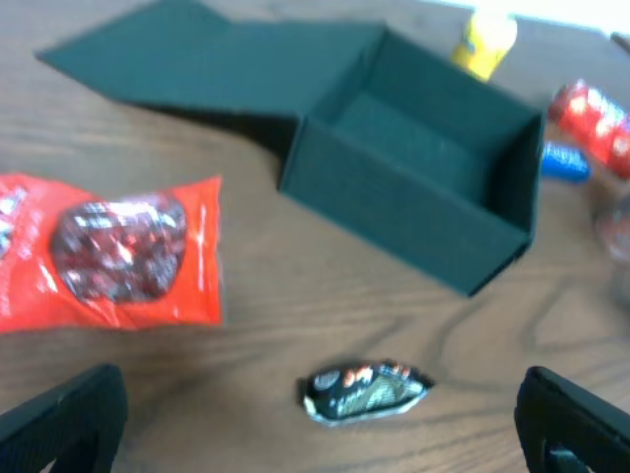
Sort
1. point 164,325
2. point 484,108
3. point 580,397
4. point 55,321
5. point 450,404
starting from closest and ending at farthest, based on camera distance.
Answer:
1. point 580,397
2. point 55,321
3. point 164,325
4. point 450,404
5. point 484,108

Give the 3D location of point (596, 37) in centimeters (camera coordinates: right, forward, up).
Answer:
(57.9, 86.6, 40.9)

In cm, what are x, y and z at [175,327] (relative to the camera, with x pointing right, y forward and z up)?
(-8.7, 26.5, -5.7)

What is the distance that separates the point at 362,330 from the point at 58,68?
33.7 cm

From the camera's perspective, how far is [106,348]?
9.67 inches

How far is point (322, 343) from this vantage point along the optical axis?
0.944 ft

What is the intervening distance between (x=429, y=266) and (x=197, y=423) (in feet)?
0.678

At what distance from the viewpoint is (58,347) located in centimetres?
23.8

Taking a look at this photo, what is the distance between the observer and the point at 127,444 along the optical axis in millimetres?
221

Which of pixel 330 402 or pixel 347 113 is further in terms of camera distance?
pixel 347 113

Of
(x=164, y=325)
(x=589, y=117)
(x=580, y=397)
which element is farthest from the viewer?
(x=589, y=117)

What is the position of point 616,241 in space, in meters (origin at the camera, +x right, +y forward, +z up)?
(0.314, 0.439, -0.005)

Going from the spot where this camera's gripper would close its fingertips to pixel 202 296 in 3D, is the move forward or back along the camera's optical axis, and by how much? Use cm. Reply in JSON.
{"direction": "forward", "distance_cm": 14.4}

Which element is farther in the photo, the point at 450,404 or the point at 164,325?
the point at 450,404

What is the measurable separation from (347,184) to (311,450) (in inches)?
7.16

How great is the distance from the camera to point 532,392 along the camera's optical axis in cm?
8.8

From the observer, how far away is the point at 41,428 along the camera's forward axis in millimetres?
69

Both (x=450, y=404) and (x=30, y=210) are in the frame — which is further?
(x=450, y=404)

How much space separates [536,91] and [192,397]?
63.1 cm

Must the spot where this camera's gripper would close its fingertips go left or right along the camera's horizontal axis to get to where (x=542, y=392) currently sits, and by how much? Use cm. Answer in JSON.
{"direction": "right", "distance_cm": 4.6}

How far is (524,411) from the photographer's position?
9.2 cm

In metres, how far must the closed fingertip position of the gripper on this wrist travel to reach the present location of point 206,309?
0.154

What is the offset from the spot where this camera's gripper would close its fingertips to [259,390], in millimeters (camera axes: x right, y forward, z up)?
(-33, 162, -59)

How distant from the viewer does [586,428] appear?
0.070 metres

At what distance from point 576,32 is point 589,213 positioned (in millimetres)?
581

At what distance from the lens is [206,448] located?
0.757 feet

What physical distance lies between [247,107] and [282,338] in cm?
17.6
